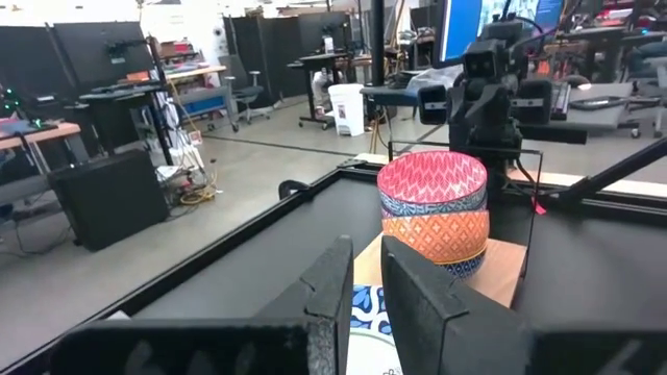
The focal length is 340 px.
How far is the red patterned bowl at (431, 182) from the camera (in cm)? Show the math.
Actual size ≈ 11.2 cm
Opposite edges: (378, 186), (485, 178)
Size in pixels = √((485 - 378)² + (186 - 178)²) = 107 px
Depth = focal length · actual size / size in pixels = 340 · 11.2 / 107 = 35.6 cm
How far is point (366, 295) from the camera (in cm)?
32.9
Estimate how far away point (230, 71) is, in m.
4.76
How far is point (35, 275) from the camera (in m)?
2.14
